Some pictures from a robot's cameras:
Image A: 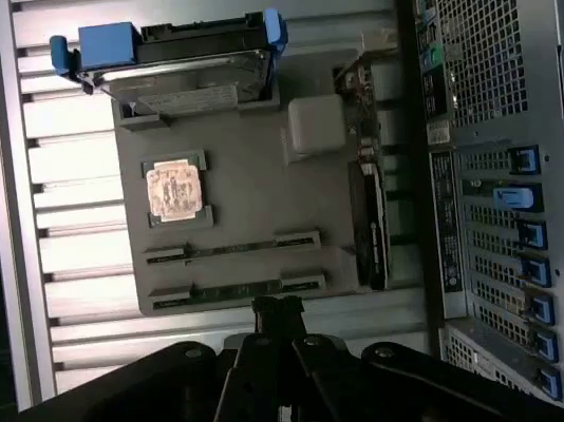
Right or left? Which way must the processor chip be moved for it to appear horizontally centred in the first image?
right
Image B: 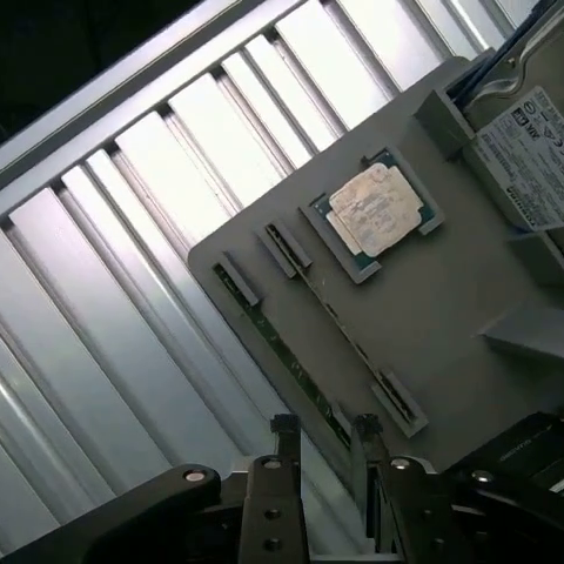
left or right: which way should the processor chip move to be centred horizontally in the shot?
left
